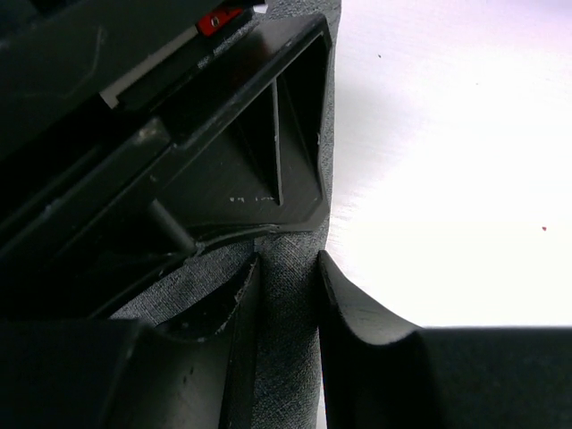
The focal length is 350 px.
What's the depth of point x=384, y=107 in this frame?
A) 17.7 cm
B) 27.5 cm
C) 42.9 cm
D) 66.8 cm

A

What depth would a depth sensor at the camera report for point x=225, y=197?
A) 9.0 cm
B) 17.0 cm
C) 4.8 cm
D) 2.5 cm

A

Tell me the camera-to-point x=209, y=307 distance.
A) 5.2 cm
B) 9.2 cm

B

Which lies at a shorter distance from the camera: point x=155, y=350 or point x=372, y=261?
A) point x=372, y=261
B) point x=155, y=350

B

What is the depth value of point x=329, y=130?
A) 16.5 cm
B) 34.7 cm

A

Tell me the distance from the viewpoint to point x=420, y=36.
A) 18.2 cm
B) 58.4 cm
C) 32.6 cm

A

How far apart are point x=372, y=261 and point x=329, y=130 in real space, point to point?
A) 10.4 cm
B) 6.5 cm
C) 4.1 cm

B

